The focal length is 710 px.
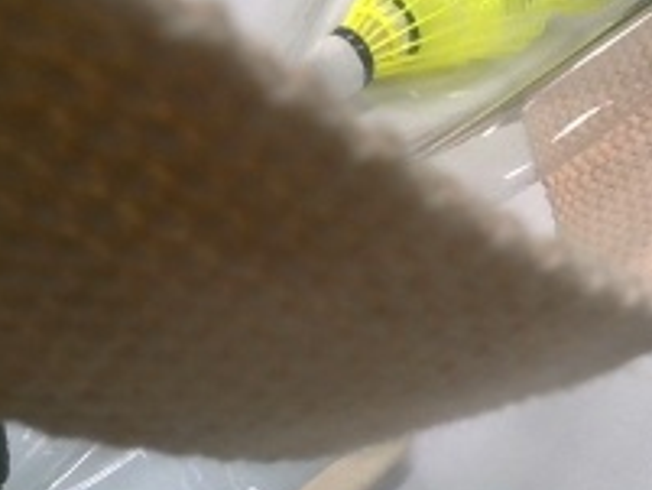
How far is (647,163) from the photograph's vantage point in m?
0.10

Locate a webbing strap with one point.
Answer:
(111, 270)

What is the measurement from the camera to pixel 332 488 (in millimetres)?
149

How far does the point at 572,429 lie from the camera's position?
18.8cm

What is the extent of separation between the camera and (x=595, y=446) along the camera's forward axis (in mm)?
185

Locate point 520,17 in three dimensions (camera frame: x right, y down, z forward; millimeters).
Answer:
(83, -97, 321)

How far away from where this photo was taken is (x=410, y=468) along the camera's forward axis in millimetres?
167

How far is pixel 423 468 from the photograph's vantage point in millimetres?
168

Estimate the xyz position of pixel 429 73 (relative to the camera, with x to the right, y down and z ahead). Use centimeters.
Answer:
(4.3, -7.2, 30.8)

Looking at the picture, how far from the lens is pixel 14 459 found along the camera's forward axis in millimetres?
142

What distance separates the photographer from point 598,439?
7.37 inches
